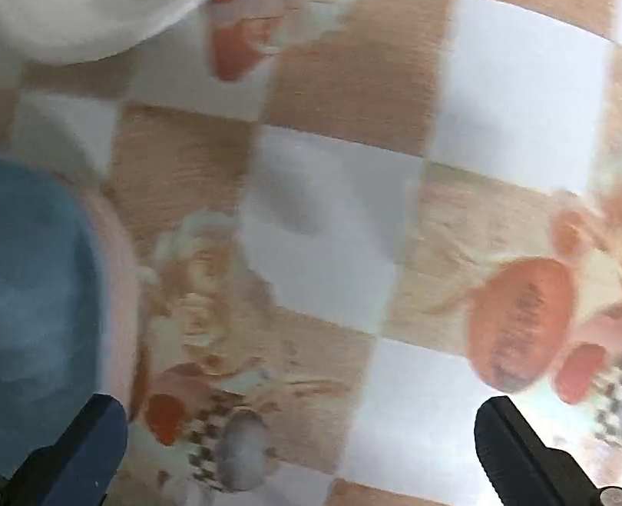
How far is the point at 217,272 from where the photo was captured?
0.250 m

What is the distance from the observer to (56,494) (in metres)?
0.071

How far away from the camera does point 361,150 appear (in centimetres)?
22.3

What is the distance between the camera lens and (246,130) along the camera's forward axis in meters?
0.234

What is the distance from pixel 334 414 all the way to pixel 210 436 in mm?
79

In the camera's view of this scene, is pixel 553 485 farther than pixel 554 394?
No

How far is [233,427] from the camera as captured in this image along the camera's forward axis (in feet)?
0.861

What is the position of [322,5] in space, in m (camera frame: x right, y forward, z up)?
(0.007, 0.217, 0.125)

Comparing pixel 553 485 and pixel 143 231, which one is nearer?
pixel 553 485

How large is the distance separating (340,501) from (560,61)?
269mm

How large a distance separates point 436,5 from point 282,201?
127mm

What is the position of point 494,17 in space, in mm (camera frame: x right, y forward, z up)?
(91, 200, 116)

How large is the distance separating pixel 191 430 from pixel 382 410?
4.63 inches

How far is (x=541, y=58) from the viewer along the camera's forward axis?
198mm

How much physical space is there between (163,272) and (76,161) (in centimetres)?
9.1

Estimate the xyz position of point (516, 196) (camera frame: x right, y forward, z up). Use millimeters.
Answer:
(98, 211, 27)

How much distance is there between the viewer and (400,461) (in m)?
0.243

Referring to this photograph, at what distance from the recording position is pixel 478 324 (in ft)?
0.734

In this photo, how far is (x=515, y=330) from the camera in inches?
8.66

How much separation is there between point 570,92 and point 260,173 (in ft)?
0.531

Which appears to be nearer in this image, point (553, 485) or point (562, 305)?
point (553, 485)
